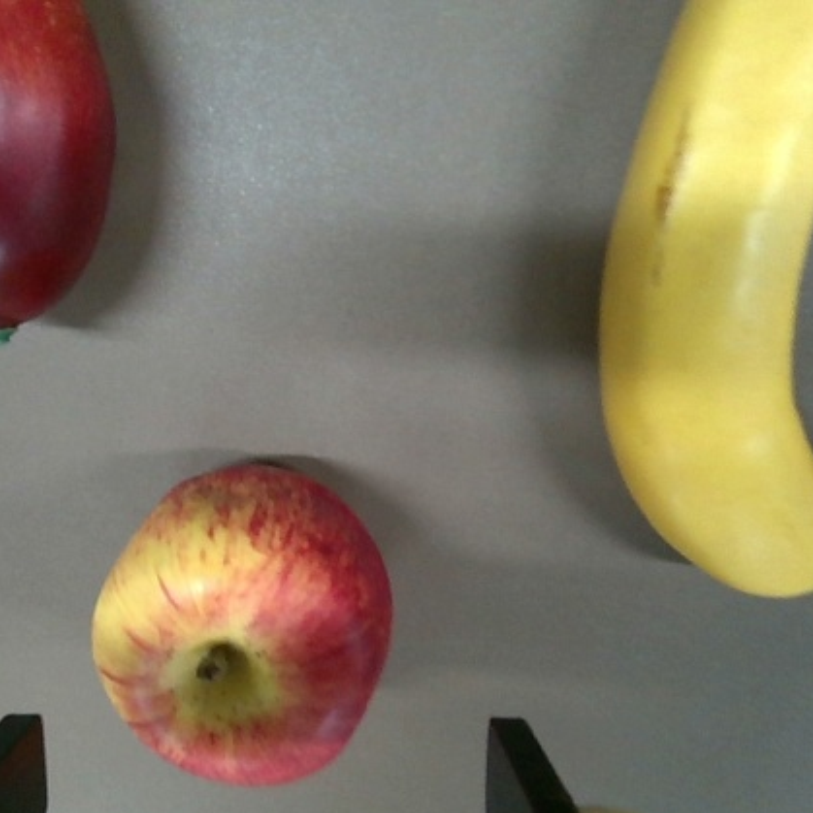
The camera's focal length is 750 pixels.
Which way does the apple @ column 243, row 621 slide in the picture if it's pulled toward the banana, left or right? Right
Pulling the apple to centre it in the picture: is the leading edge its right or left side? Right
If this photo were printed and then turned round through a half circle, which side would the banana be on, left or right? Left
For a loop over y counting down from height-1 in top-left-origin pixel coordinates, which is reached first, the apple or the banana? The apple
